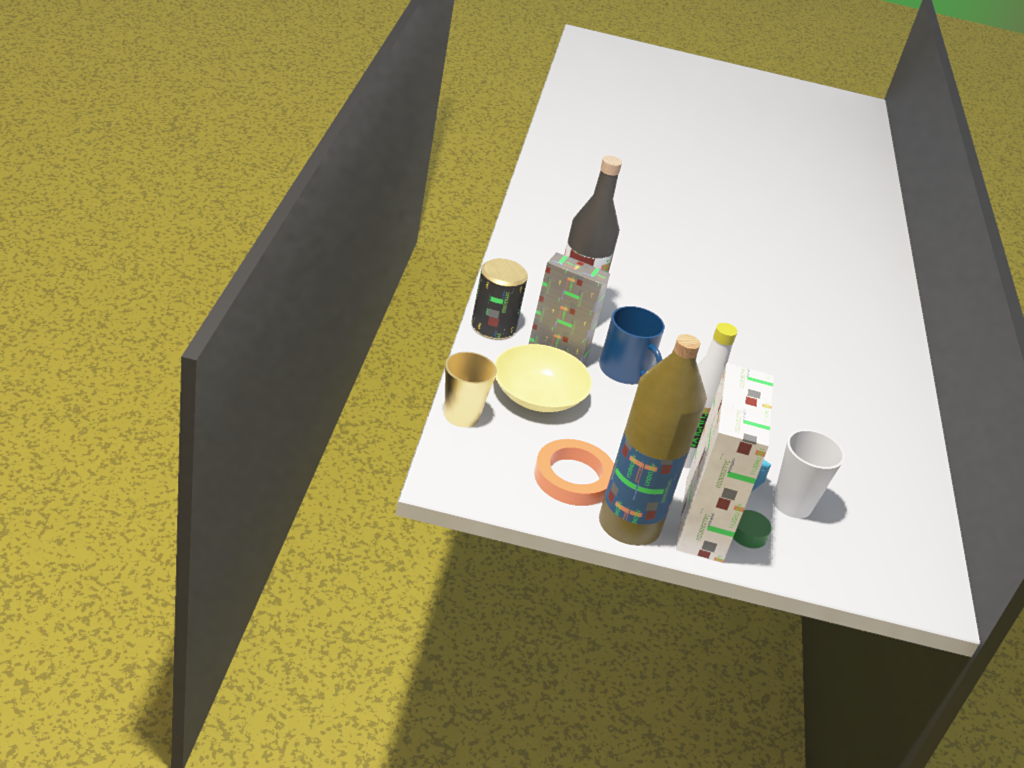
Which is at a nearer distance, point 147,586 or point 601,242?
point 601,242

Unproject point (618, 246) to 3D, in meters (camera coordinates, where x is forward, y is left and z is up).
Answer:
(2.327, -0.193, 0.249)

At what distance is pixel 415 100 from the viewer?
2.896 metres

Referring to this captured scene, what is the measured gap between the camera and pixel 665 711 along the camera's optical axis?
2417mm

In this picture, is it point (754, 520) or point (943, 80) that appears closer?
point (754, 520)

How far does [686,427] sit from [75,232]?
2211 mm

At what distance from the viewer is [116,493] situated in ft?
8.554

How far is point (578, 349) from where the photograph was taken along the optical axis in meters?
1.979

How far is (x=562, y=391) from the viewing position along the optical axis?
1952mm

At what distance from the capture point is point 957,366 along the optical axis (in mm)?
2059

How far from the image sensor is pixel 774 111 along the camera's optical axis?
2921 millimetres

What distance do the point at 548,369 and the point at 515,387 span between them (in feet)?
0.224

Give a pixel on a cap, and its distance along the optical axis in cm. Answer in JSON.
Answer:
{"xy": [752, 529], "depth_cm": 175.4}

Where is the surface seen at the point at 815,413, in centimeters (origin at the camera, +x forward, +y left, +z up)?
(203.0, -48.0, -4.7)

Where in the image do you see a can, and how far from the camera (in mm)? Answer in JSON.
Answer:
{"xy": [499, 298], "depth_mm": 1982}

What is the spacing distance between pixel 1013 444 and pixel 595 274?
0.632 meters

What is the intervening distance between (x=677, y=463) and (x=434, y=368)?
1539 millimetres

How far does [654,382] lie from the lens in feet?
5.207

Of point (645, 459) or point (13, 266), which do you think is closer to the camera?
point (645, 459)
